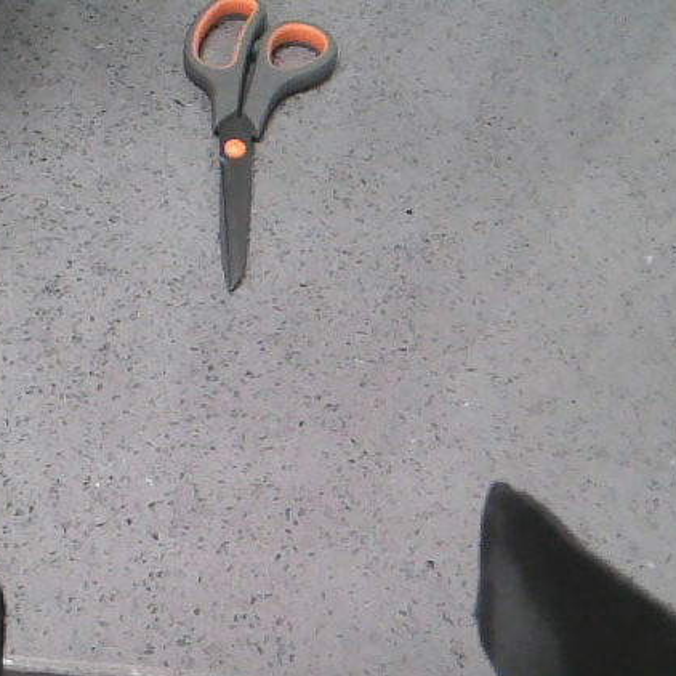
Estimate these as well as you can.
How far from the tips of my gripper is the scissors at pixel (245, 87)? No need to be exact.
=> Around 0.33 meters.
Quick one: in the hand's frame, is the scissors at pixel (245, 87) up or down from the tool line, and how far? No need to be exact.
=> 0.06 meters up.
